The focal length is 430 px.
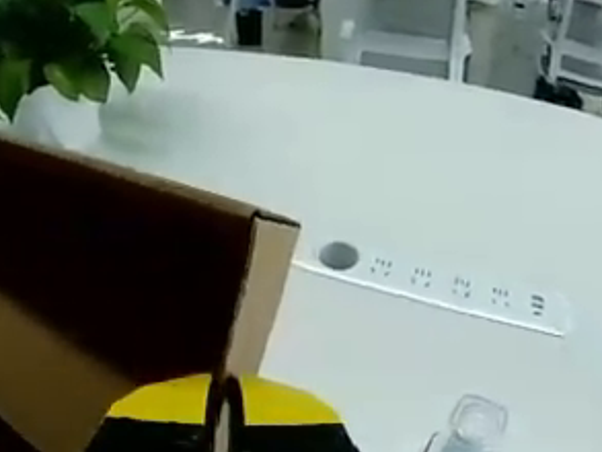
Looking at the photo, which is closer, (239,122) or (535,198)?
(535,198)

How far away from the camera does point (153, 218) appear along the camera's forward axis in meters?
0.17

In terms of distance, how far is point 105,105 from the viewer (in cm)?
74.2

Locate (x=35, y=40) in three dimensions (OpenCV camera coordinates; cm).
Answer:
(-32.4, -22.9, 42.9)

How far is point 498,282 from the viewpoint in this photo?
410mm

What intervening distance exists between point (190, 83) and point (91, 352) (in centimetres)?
75.1

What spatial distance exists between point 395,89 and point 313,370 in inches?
24.61

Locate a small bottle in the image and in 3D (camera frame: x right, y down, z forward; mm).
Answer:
(455, 438), at (76, 101, 180)

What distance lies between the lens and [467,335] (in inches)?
14.22

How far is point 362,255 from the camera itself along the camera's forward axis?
441 millimetres

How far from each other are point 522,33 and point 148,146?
257.5 cm

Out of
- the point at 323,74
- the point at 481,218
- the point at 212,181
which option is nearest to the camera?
the point at 481,218

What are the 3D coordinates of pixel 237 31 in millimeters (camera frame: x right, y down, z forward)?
(-553, -1803, 3726)

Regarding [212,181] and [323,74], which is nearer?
[212,181]

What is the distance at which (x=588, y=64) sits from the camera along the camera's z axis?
6.529 feet

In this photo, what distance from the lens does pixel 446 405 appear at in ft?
1.01

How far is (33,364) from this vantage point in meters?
0.19

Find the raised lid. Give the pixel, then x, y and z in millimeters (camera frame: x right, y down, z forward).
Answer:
(79, 243), at (-100, 10, 180)

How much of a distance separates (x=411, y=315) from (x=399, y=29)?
1.53 meters
